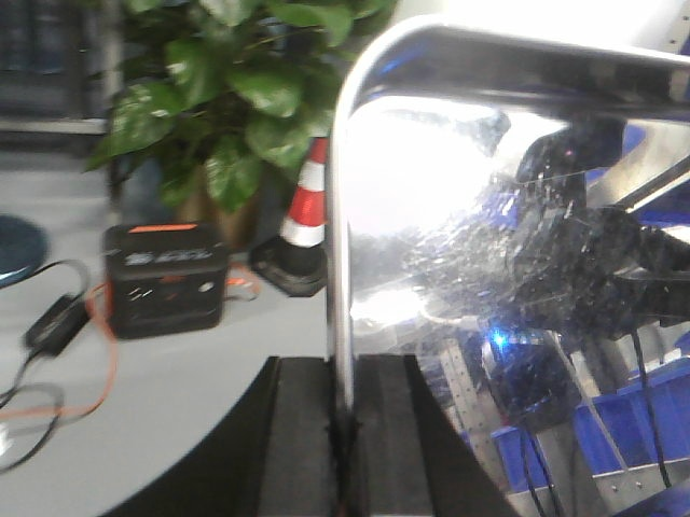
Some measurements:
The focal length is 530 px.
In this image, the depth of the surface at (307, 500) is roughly 0.076 meters.
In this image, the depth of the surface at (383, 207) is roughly 0.159 meters.
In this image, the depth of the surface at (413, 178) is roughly 0.161 meters.
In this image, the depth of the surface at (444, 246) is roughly 0.163 meters.
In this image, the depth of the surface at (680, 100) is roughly 0.197 meters.
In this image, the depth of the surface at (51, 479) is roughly 0.970 meters.
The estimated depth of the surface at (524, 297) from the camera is 0.176 meters.
